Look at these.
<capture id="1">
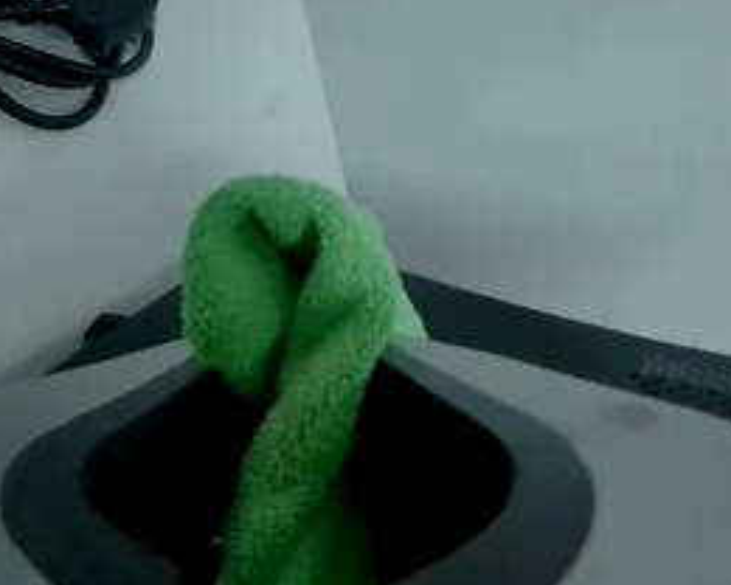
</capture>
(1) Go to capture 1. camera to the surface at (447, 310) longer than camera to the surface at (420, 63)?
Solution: No
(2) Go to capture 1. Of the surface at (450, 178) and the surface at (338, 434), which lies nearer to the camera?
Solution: surface at (338, 434)
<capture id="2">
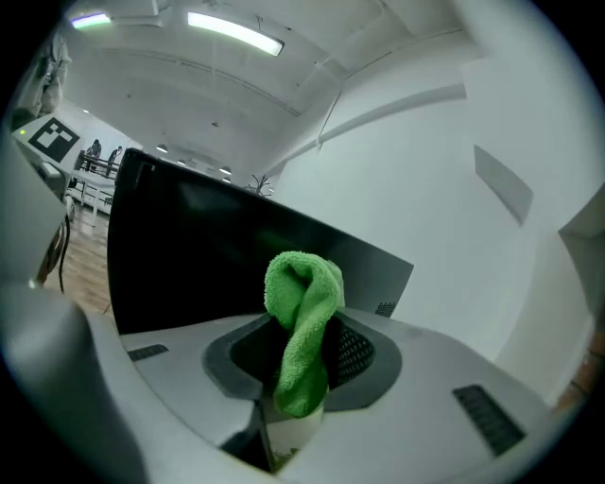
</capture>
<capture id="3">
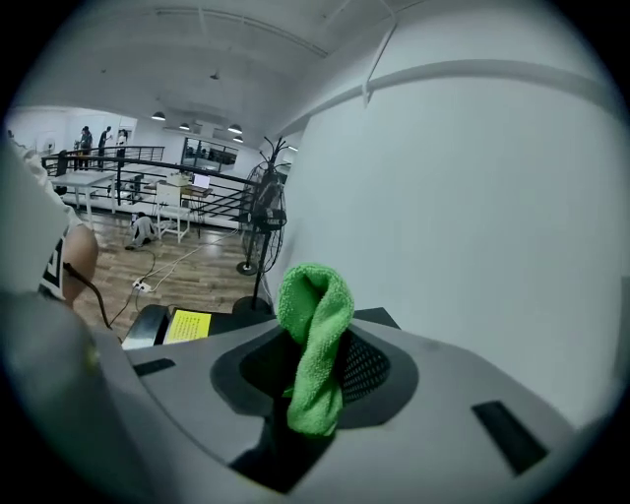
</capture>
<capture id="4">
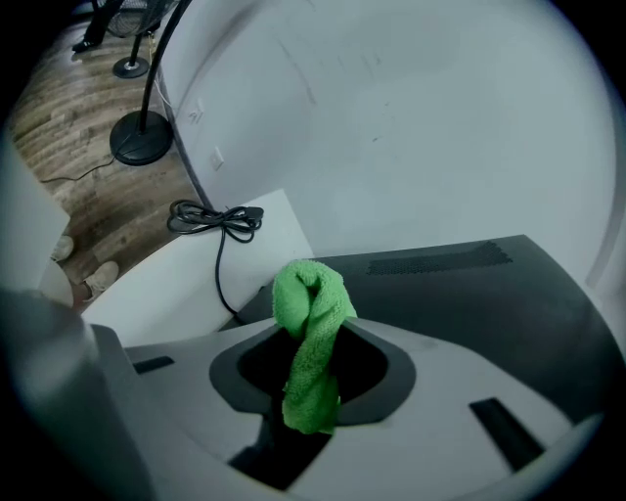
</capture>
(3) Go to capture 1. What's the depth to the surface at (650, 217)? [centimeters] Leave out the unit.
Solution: 33.2
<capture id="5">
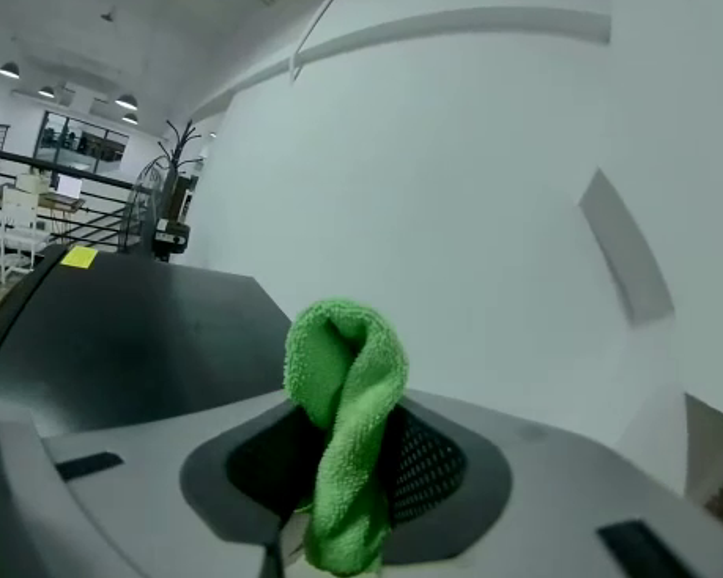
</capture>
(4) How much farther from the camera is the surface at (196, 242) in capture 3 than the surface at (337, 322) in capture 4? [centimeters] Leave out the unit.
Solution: 194.4
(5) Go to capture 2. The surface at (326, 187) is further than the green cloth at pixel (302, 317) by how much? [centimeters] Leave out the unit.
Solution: 94.2
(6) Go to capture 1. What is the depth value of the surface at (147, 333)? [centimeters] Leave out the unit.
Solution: 18.7
